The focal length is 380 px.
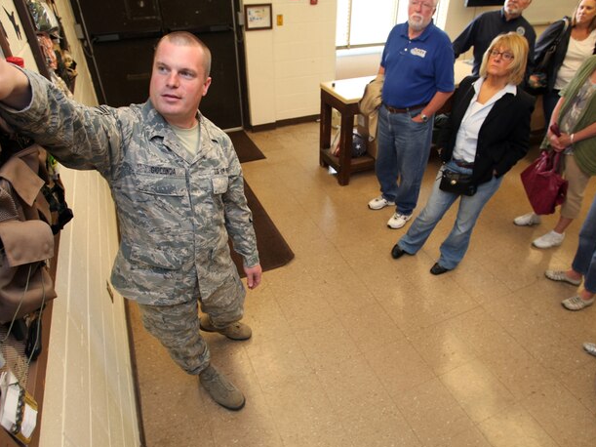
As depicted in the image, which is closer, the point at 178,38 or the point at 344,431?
the point at 178,38

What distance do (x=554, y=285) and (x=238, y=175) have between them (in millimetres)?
2291

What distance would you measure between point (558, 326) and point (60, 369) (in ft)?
8.22

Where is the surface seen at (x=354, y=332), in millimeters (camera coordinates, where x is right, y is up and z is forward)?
(332, -634, 2231)

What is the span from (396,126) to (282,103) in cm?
228

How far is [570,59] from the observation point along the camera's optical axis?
3.02 m

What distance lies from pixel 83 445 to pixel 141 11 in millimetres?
3882

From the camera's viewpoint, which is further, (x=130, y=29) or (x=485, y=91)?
(x=130, y=29)

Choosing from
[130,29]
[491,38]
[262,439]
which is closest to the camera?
[262,439]

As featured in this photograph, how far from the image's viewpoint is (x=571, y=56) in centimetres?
300

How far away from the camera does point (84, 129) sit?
3.14 feet

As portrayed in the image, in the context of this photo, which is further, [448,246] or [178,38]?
[448,246]

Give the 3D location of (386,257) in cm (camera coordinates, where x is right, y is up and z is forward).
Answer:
(65, -24, 277)

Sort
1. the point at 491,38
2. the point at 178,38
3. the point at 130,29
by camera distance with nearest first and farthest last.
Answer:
the point at 178,38, the point at 491,38, the point at 130,29

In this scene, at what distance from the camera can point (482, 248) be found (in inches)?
112

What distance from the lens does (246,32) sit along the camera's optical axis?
415 centimetres

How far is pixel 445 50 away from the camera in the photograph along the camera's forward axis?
2394 mm

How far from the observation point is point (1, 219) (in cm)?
73

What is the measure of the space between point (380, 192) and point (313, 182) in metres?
0.64

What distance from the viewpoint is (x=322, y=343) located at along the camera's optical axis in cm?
218

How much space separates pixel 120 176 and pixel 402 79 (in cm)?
199

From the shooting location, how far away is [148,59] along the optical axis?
404 centimetres

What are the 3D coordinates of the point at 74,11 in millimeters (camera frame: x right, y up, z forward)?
(-2037, 1937, 3580)
